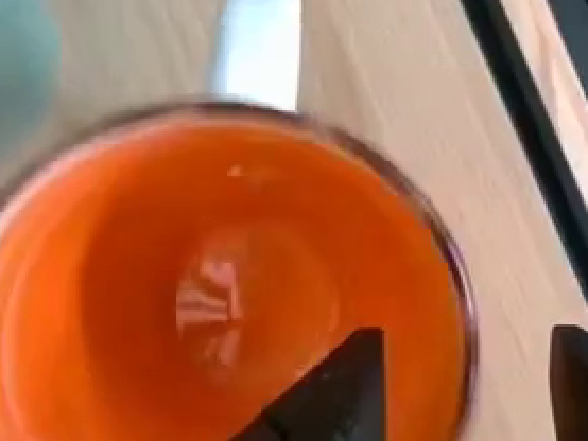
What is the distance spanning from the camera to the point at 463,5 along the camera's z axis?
0.732ft

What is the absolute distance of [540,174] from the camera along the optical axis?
0.737 ft

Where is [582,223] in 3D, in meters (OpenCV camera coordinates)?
(0.105, 0.001, 0.236)

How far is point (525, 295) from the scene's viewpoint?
221mm

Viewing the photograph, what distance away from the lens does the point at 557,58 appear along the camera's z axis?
257 millimetres

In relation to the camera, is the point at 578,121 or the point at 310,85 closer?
the point at 310,85

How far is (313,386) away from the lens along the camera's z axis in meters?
0.083

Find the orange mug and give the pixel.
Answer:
[196, 314]

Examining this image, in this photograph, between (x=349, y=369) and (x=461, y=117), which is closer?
(x=349, y=369)

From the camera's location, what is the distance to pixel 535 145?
0.227 metres

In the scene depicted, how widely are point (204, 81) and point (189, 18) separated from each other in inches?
0.79

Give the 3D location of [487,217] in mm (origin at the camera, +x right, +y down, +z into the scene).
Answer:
(64, -1, 221)

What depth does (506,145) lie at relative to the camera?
222 millimetres

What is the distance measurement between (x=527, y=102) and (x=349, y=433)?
18.9cm

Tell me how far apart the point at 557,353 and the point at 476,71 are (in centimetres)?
14.5

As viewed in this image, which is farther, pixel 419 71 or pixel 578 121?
pixel 578 121

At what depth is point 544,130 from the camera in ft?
0.769

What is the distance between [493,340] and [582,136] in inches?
3.63
